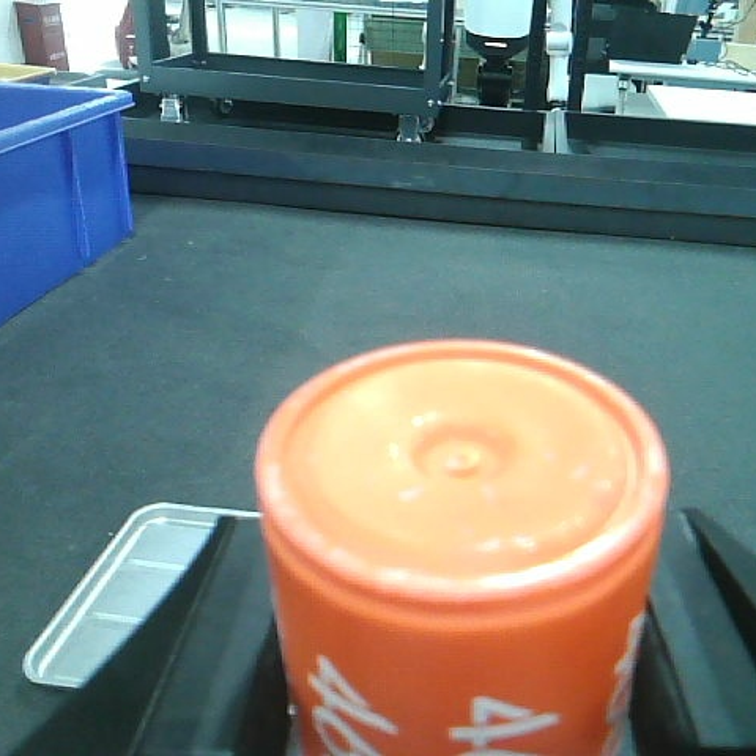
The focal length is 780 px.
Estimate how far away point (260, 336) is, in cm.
77.4
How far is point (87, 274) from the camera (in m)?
0.884
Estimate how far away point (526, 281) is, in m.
0.932
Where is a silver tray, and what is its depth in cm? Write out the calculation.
Location: (159, 539)
Edges: (26, 677), (202, 507)
Size in the image = sqrt((202 - 26)^2 + (677 - 507)^2) = 245 px
Actual size ≈ 14.4 cm
Depth = focal length * actual size / size in the image = 780 * 14.4 / 245 = 45.8 cm
